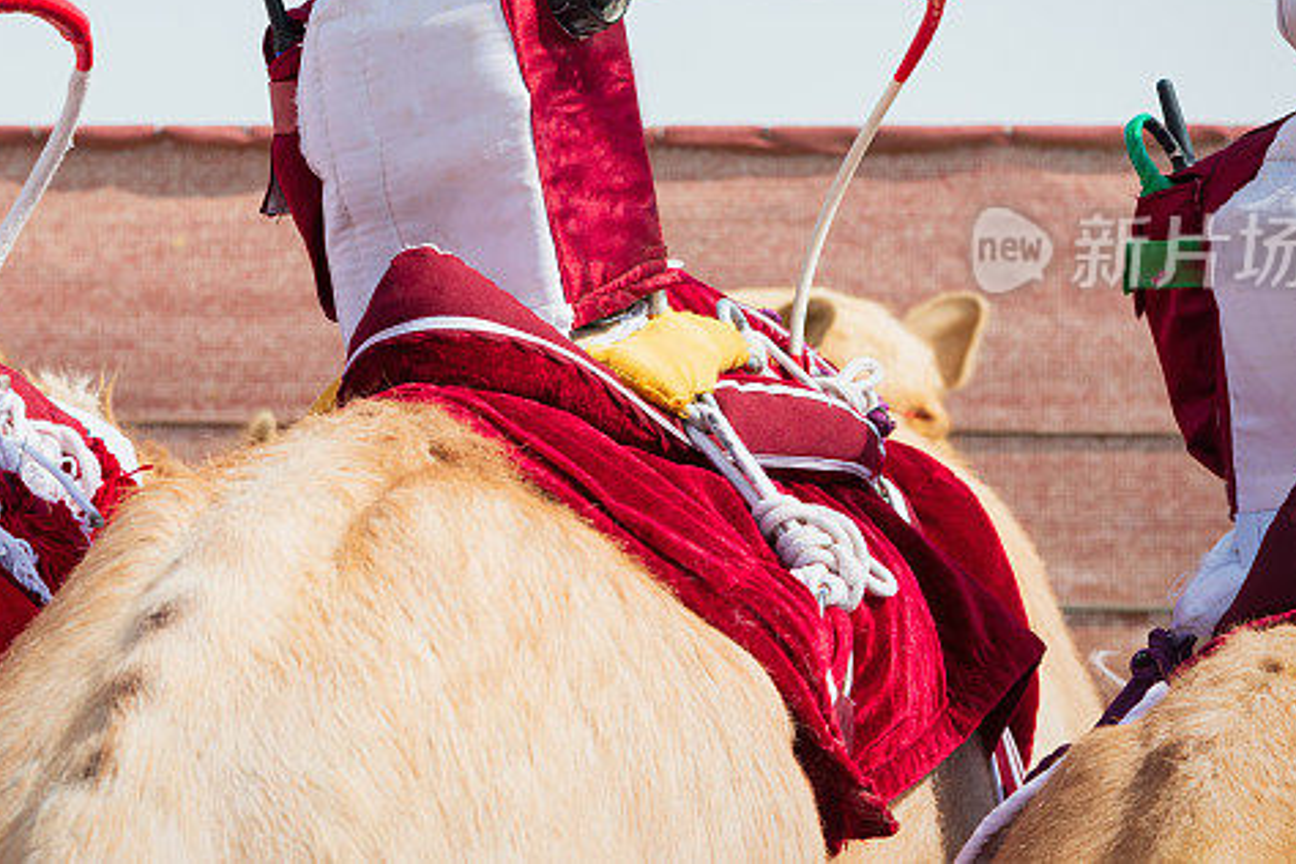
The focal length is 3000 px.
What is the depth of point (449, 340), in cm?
194.6
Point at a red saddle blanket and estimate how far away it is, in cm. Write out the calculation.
Location: (720, 545)
Edges: (386, 277), (1026, 731)
Apparent size = sqrt((1026 - 386)^2 + (731 - 277)^2) = 785 px
Actual size: about 51.9 cm
Distance from the camera = focal length * actual size / apparent size = 3000 * 51.9 / 785 = 198.3 cm
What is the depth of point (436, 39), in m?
2.099
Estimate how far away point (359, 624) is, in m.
1.652
